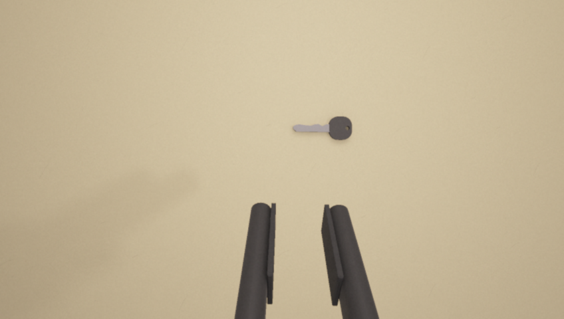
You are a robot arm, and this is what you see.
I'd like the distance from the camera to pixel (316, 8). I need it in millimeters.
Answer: Approximately 271 mm.
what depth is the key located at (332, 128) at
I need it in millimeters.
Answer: Somewhere near 264 mm.
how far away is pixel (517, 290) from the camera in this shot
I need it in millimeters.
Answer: About 281 mm.
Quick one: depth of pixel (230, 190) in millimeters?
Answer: Pixel (230, 190) sits about 256 mm away.
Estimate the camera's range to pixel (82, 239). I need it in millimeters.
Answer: Pixel (82, 239) sits about 242 mm away.
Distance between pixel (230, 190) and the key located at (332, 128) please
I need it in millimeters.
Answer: My estimate is 109 mm.
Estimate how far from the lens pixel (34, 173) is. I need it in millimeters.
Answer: Approximately 240 mm.
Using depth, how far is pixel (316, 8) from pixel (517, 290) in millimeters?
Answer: Just about 335 mm.
